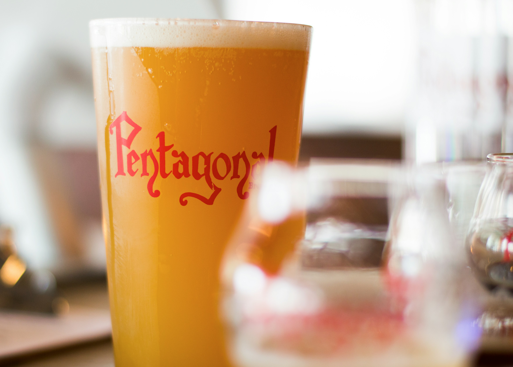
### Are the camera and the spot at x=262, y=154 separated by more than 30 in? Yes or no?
No

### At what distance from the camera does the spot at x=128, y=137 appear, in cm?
34.2 cm.

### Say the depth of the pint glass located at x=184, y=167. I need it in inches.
Approximately 13.3 in.

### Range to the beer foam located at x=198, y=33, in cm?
It's about 33.6 cm away.

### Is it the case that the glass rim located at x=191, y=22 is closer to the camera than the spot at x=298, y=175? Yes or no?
No

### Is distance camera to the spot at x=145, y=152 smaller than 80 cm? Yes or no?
Yes

